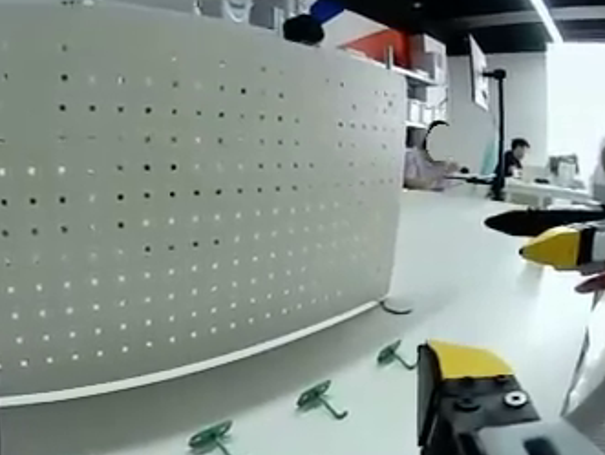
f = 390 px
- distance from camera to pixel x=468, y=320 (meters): 0.58
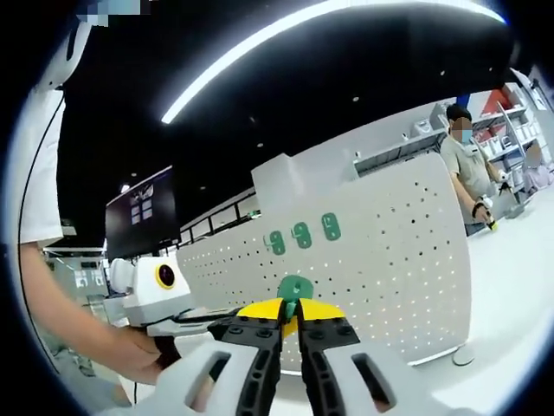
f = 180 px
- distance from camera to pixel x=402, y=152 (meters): 2.04
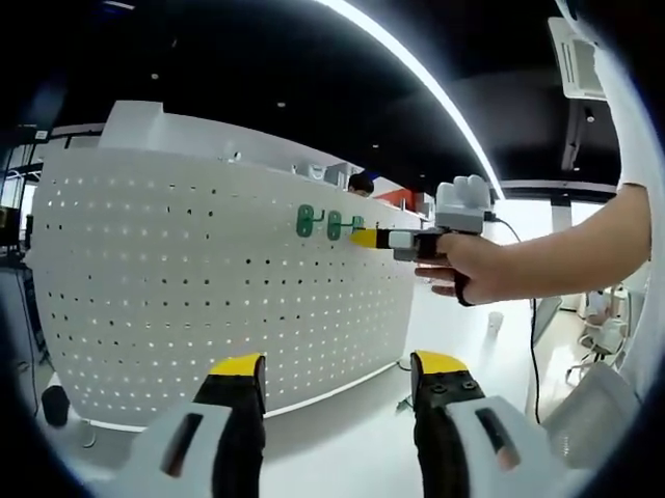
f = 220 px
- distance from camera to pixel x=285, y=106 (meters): 2.17
